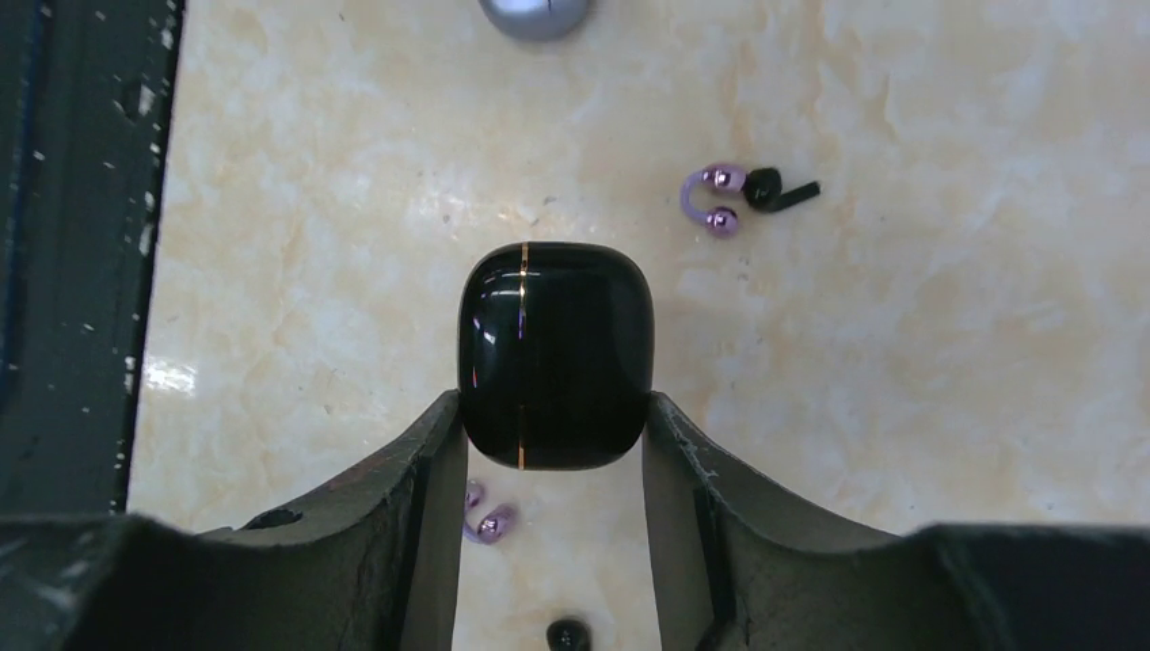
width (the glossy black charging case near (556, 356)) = 44 mm
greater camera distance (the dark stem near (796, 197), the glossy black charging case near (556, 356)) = the dark stem
